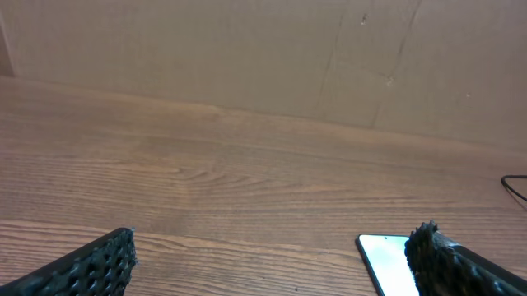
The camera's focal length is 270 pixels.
[request] Work out how far the gripper fingertips are from the phone. Measure in m.
[reply] I'd put it at 0.273 metres.
